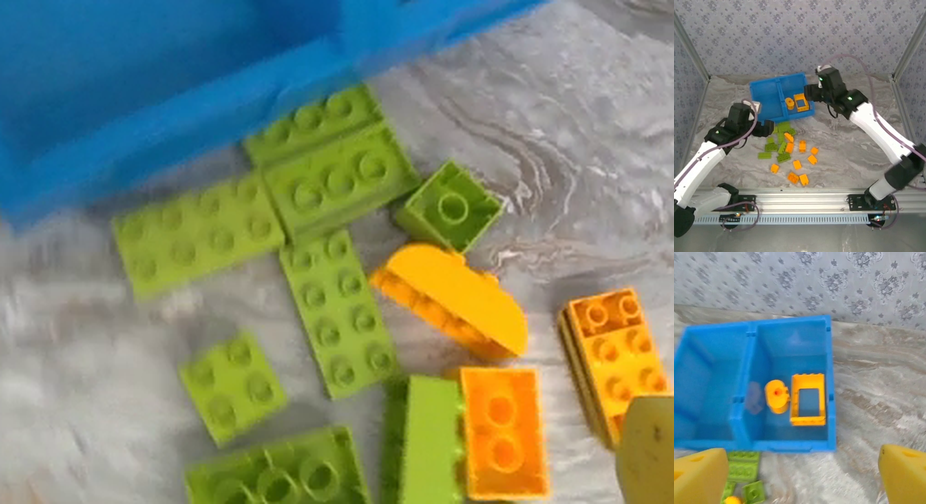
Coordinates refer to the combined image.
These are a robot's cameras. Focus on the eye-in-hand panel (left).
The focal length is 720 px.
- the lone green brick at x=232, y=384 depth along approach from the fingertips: 13.9 cm
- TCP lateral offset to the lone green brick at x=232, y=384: 1.8 cm left
